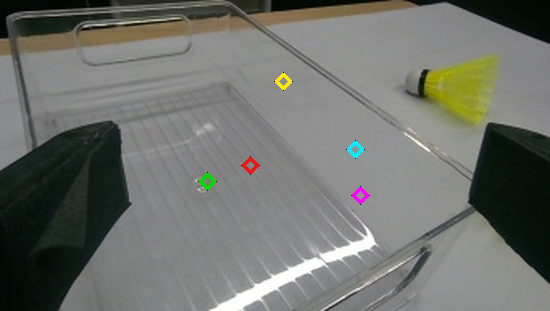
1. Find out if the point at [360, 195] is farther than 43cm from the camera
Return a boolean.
False
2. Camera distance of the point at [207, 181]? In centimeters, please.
23.9
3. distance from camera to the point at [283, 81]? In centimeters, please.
25.3
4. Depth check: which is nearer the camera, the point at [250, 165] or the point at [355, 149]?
point at [355, 149]
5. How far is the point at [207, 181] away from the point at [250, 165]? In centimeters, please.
3.5
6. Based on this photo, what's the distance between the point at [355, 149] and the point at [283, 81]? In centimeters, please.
7.7
